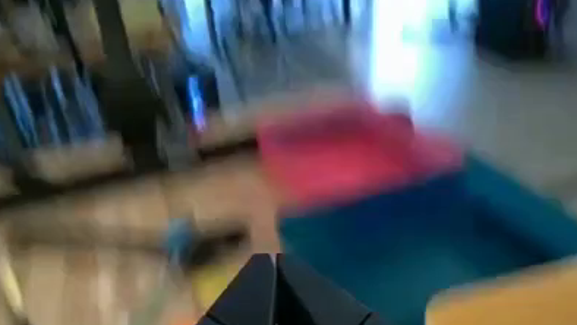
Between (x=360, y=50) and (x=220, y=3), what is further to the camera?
(x=360, y=50)

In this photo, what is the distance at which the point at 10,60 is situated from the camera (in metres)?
1.50

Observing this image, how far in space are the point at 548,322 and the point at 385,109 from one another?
1.433 feet

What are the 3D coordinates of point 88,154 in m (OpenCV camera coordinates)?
(-0.341, -0.014, 0.783)

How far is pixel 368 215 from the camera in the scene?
531 mm

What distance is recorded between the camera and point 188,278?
1.690 ft

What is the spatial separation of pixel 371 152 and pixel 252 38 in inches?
131.91

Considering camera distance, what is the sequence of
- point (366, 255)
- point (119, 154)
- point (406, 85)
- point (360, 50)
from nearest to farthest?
point (366, 255), point (119, 154), point (406, 85), point (360, 50)

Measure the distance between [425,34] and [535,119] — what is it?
177.5 cm

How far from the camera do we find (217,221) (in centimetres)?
61.1

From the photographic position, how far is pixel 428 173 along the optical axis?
21.60 inches

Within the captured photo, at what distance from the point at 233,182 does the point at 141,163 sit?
148mm

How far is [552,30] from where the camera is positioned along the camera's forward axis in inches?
133.20

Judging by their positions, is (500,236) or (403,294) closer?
(403,294)

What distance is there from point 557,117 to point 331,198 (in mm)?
2584

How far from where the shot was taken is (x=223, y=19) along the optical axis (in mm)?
3729

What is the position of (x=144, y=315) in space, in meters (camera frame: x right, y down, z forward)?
(-0.149, 0.158, 0.471)

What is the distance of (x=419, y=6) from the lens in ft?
14.99

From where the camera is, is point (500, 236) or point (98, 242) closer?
point (500, 236)

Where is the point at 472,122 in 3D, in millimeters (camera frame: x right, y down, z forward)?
(999, -215, 2760)

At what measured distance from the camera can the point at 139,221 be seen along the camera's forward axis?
2.047 ft

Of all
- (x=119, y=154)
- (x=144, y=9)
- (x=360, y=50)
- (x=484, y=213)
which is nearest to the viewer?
(x=484, y=213)

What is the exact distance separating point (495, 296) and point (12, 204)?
649 mm
